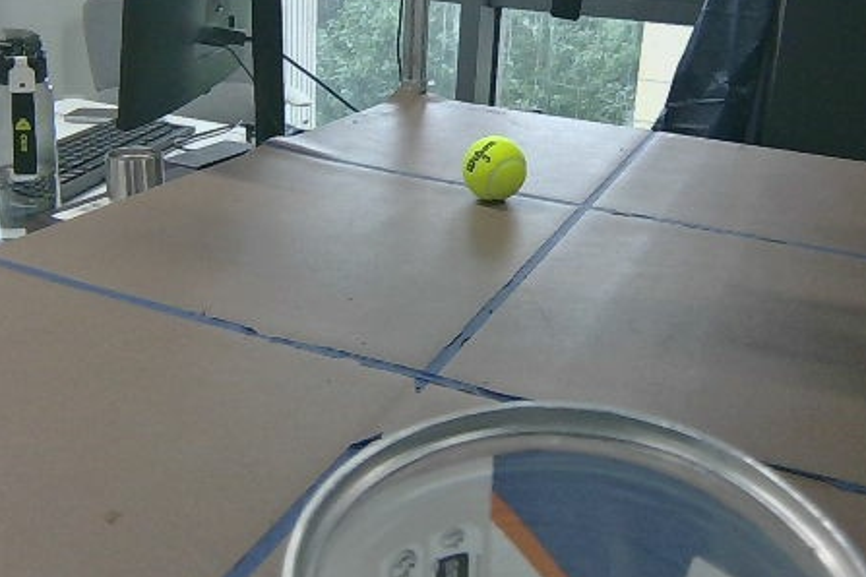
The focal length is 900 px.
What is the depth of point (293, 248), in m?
0.783
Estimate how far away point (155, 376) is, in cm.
56.5
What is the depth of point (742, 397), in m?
0.589
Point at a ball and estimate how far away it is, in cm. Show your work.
Location: (494, 165)
Opposite edges: (494, 136), (494, 200)
Size in pixels = 200 − 136 = 64 px
Physical size ≈ 6.6 cm
Depth = focal length × physical size / size in pixels = 900 × 6.6 / 64 = 92.8 cm
